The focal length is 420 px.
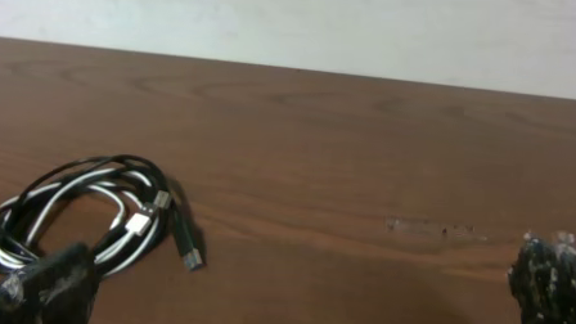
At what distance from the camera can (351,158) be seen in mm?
432

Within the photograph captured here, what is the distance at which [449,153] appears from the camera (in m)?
0.44

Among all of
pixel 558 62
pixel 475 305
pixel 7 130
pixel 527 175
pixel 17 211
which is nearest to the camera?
pixel 475 305

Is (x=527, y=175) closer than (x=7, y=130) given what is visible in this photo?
Yes

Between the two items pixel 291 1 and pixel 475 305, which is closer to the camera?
pixel 475 305

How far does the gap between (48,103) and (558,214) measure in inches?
22.48

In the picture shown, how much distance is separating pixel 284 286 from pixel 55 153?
0.932 ft

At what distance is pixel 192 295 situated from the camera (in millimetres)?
296

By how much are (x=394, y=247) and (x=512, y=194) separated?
0.469 ft

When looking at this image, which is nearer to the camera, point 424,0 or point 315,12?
point 424,0

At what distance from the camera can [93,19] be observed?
2.113 ft

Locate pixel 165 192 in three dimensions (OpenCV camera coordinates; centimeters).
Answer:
(-9.7, 2.3, 33.4)

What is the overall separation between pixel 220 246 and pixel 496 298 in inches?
8.08

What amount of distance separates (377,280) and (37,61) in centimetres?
59.1

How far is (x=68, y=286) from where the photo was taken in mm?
85

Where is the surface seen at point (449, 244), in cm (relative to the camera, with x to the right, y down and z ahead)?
(12.9, 6.6, 33.6)

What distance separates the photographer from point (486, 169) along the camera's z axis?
42.1 cm

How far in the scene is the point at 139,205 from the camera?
1.153 feet

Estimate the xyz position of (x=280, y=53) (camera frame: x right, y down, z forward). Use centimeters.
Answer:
(-1.0, -16.2, 61.2)

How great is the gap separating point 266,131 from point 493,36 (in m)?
0.33

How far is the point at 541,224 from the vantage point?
357 millimetres

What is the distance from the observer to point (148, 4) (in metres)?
0.61

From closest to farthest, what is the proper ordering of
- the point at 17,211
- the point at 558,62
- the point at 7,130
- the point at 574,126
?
the point at 17,211
the point at 7,130
the point at 574,126
the point at 558,62
